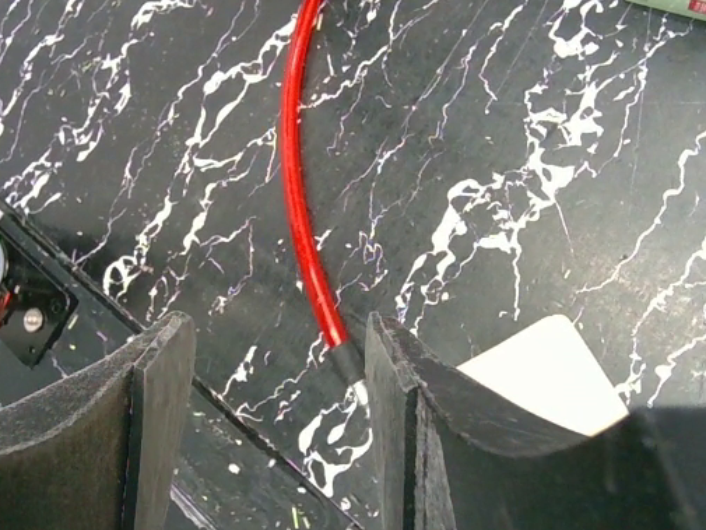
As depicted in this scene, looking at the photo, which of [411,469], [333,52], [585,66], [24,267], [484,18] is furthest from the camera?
[24,267]

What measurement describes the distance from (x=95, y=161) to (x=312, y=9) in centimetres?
21.7

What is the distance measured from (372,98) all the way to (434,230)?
0.341 ft

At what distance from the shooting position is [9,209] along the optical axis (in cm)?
52.0

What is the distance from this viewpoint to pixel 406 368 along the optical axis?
0.340ft

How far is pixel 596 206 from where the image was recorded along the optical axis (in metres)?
0.360

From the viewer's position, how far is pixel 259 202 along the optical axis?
0.433 metres

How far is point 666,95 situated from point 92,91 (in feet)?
1.421

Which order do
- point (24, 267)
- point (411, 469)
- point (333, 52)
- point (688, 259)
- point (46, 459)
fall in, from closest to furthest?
1. point (46, 459)
2. point (411, 469)
3. point (688, 259)
4. point (333, 52)
5. point (24, 267)

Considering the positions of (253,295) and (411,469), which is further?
(253,295)

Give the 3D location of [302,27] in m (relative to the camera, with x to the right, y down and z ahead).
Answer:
(-0.038, -0.174, 0.439)

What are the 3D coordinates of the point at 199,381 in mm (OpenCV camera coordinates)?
(-110, 83, 426)

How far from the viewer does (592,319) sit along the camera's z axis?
0.350 metres

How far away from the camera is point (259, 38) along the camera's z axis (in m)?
0.457

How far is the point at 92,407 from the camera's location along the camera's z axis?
0.084m

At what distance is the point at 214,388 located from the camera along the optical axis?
42.0 cm

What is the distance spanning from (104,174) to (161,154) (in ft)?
0.188

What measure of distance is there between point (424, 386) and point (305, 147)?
13.83 inches

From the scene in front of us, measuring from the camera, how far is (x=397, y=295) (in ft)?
1.275

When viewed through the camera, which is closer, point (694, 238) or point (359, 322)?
point (694, 238)

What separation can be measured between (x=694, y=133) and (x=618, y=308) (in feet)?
0.349

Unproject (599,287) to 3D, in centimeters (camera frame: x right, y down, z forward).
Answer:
(13.8, 1.3, 35.2)

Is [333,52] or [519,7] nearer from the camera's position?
[519,7]
